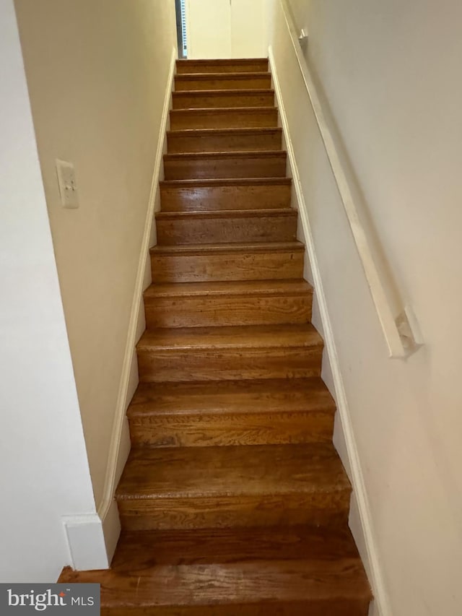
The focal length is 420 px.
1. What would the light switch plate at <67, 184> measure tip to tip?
Best guess, 12.0 cm.
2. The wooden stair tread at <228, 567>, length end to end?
88.2 cm end to end.
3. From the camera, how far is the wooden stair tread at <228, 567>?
Roughly 125.5 cm from the viewpoint.
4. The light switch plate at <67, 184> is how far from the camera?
Estimated at 104.8 cm.
